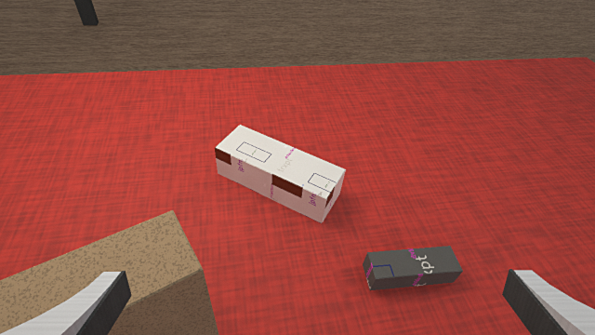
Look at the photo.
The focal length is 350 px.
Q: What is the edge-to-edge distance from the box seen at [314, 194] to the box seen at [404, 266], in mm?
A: Around 66 millimeters.
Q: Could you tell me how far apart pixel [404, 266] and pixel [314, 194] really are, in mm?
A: Around 119 millimeters.
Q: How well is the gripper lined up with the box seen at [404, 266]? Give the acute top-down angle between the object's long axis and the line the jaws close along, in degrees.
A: Around 8 deg.
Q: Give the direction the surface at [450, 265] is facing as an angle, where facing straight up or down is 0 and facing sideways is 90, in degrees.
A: Around 0 deg.
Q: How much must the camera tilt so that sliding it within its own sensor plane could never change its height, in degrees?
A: Around 44 deg.
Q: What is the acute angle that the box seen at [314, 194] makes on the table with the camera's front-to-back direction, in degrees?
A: Around 66 deg.
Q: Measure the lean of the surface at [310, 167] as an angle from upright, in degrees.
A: Around 90 deg.
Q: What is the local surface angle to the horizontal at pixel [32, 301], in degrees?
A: Around 0 deg.
